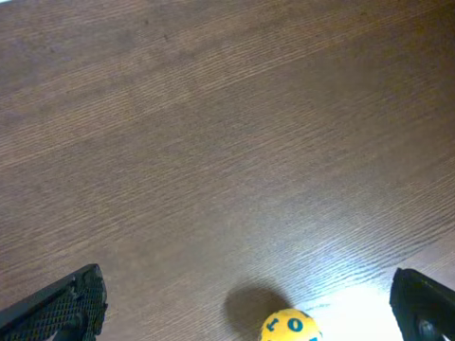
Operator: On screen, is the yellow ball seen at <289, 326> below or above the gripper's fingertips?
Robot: Below
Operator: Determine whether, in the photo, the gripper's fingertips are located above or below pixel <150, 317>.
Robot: Above
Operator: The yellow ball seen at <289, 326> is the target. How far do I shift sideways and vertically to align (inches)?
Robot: 1 inch to the right, 7 inches down
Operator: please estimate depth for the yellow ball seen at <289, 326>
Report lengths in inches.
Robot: Roughly 11 inches
